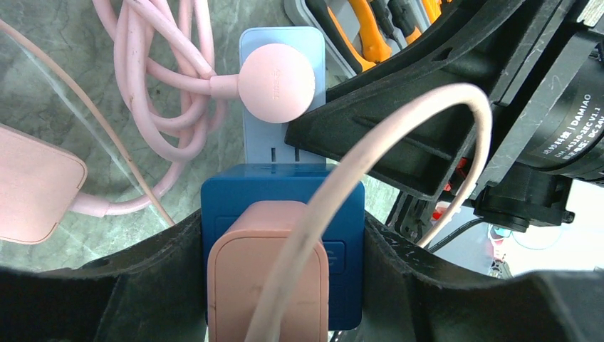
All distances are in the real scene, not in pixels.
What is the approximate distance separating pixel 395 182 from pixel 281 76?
75 millimetres

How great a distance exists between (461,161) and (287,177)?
3.54 inches

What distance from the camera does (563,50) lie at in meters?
0.113

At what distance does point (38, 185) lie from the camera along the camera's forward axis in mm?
135

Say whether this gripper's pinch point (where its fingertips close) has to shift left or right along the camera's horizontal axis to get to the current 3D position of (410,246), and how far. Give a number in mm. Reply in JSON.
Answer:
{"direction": "right", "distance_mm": 40}

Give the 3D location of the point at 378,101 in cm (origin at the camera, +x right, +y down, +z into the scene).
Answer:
(3.6, -3.3, 14.2)

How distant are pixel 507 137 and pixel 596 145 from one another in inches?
1.84

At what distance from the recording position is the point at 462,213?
1.708ft

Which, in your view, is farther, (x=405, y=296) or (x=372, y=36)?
(x=372, y=36)

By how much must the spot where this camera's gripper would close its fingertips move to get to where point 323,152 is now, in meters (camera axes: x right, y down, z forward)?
(0.017, -0.028, 0.006)

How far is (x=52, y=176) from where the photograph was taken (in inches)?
5.43

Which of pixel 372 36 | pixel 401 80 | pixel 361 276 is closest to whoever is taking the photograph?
pixel 361 276

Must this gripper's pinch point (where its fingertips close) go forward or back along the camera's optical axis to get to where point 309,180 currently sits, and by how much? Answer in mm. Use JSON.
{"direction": "back", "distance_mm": 37}

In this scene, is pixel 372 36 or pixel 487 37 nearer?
pixel 487 37

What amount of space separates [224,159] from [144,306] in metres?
0.156

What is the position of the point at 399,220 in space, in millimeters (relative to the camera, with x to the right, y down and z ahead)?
(125, 61, 393)

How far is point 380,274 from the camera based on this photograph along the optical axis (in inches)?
3.86

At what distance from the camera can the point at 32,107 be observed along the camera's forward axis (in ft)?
0.490

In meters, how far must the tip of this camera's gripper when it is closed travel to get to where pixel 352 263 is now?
0.047

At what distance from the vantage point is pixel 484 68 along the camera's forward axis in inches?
4.82

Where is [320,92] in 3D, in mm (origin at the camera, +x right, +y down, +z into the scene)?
(10, -44, 166)

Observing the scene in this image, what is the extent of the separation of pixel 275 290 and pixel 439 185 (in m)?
0.102

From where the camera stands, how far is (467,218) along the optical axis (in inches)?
20.96

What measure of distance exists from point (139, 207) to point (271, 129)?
9.6 cm

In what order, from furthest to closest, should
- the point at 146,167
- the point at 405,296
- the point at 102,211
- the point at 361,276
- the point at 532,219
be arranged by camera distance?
the point at 532,219, the point at 146,167, the point at 102,211, the point at 361,276, the point at 405,296

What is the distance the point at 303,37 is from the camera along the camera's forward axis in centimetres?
16.4

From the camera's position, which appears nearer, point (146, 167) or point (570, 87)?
point (570, 87)
